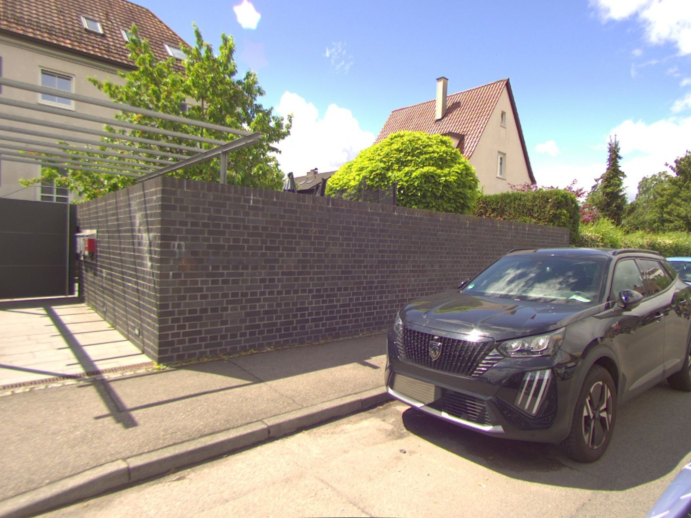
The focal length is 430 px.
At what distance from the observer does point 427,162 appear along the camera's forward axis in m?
9.39

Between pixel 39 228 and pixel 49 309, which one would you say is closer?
pixel 49 309

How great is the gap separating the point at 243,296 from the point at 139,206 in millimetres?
1696

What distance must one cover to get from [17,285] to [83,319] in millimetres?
2805

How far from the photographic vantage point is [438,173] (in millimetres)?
9212

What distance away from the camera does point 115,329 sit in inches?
244

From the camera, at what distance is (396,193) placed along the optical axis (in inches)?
363

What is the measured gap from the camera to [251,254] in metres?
5.36

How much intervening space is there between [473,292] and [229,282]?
2.81m

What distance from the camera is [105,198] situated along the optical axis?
6.97 meters

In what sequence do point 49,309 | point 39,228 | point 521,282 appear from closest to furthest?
point 521,282
point 49,309
point 39,228

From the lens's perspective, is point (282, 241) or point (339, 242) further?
point (339, 242)

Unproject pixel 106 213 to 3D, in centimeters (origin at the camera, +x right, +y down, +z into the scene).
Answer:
(-385, -70, 697)

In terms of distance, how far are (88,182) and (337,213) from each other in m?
7.46

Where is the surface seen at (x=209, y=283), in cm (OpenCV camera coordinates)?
(-159, 27, 503)

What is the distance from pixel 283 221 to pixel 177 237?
4.42ft

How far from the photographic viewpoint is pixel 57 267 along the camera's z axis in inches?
351

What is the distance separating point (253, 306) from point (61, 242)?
5967 mm

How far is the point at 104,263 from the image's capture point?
707cm

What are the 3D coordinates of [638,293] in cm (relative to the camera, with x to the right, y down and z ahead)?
(293, 33, 423)

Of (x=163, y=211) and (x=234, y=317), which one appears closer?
(x=163, y=211)

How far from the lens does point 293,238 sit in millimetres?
5728

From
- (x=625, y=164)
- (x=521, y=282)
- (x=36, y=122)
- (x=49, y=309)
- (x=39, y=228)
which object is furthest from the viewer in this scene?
(x=625, y=164)
